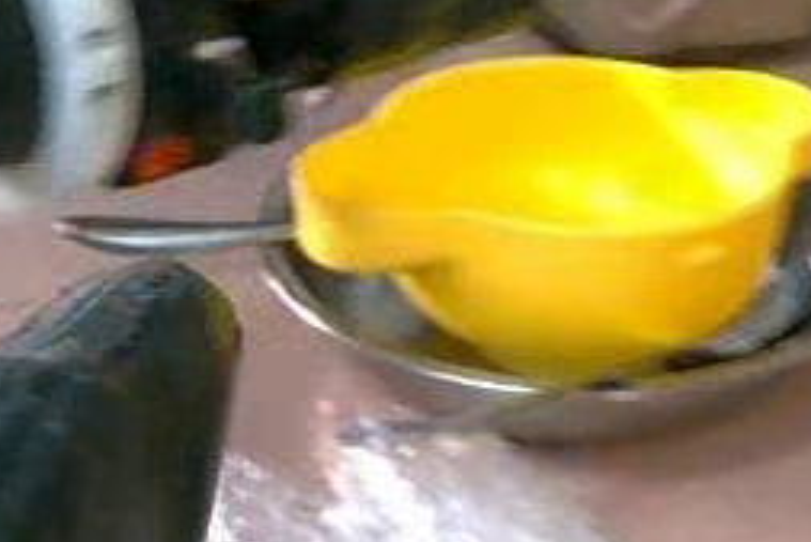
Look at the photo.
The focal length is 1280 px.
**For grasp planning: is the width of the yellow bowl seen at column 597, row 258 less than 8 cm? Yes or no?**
No

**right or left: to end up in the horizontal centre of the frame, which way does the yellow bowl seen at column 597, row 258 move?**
Left

